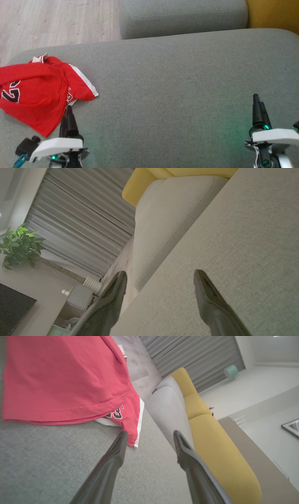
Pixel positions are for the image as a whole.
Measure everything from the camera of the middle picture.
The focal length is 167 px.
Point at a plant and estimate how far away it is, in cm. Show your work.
Pixel: (20, 245)
Edges: (18, 226), (22, 264)
Span in pixels = sqrt((22 - 18)**2 + (264 - 226)**2) = 38 px
True span ~ 69.0 cm
Depth = focal length * true span / span in pixels = 167 * 69.0 / 38 = 303.2 cm
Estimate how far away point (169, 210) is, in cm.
71.1
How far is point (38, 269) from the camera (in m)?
3.21
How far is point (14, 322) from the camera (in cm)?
215.6
